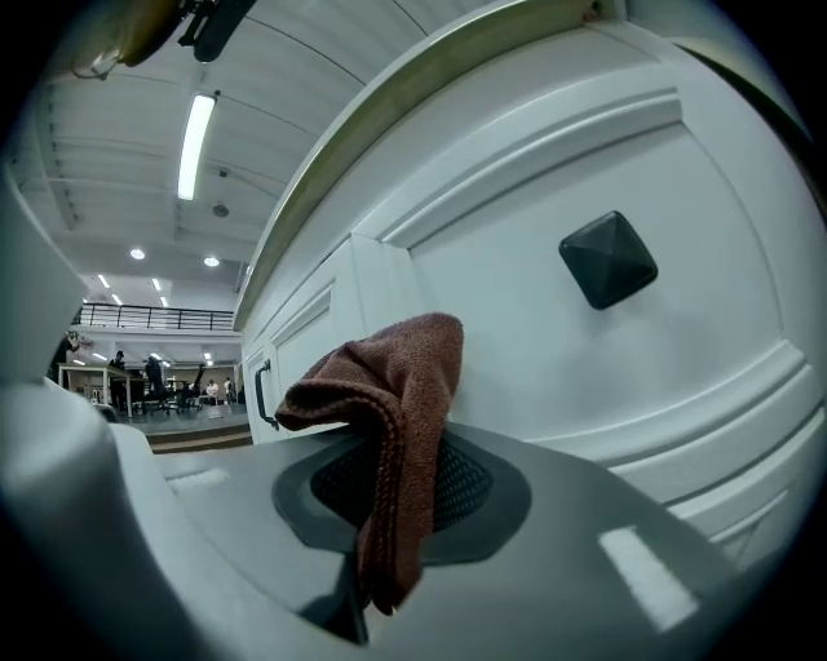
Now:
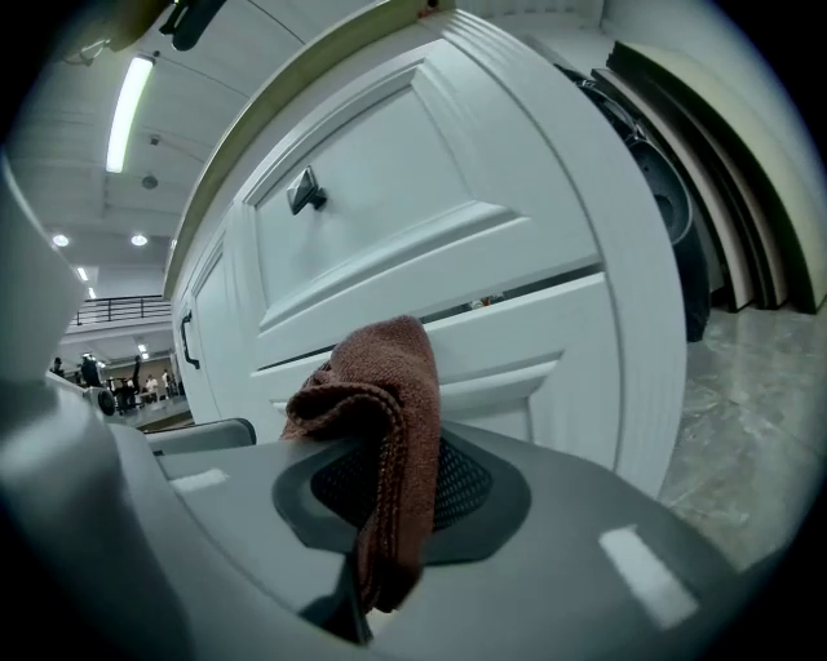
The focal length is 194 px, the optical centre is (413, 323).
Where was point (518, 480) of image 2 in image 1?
on the gripper
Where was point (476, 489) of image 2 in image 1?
on the gripper
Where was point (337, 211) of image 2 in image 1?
[650, 313]
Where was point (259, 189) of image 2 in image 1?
[417, 222]
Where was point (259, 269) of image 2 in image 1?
hidden
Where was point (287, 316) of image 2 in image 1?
hidden
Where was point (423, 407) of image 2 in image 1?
on the gripper
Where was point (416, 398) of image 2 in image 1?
on the gripper
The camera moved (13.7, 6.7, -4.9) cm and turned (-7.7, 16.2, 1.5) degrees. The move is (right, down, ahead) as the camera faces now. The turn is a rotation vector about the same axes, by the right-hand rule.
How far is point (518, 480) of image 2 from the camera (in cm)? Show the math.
In image 1: it moves with the camera, so can't triangulate
Depth by eye ≈ 4.6 cm
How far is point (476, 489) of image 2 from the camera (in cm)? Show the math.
In image 1: it moves with the camera, so can't triangulate
Depth by eye ≈ 5.6 cm
